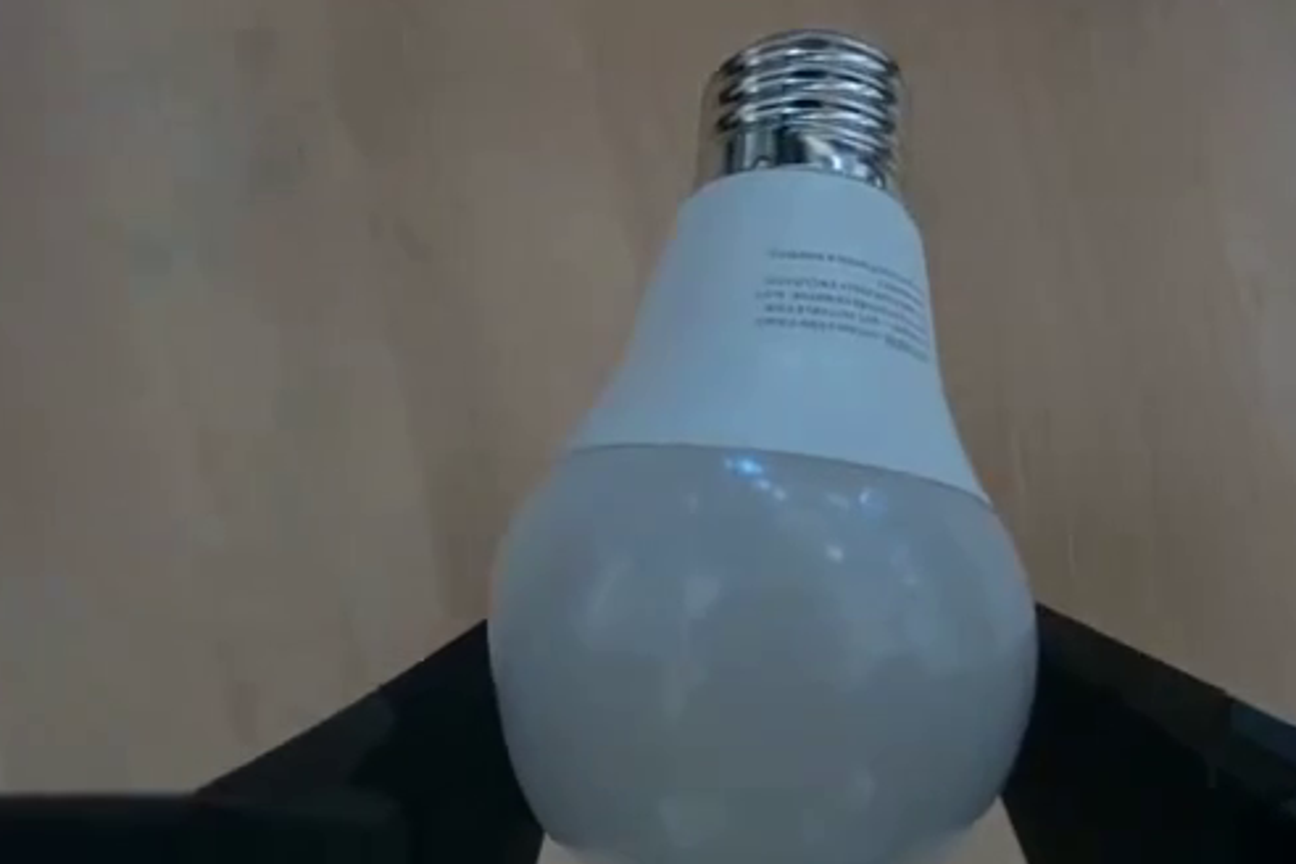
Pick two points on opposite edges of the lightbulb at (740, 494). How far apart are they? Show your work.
True span ≈ 4.6 cm
Edge pixels: (498, 559), (956, 437)
Span in pixels = sqrt((956 - 498)^2 + (559 - 437)^2) = 474 px
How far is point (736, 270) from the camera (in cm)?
8.7
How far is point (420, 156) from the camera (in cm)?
14.5
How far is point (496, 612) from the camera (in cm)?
8.1
